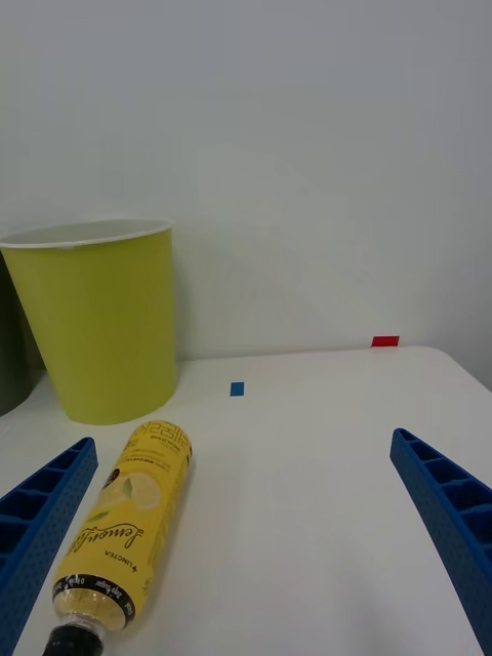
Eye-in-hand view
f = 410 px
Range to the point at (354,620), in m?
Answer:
0.270 metres
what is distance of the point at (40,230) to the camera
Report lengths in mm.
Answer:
526 millimetres
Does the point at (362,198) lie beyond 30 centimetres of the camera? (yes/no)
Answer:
yes
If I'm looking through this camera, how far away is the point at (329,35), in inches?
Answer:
19.1 inches
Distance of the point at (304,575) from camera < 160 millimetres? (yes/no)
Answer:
no
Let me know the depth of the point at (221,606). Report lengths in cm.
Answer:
28.4 centimetres
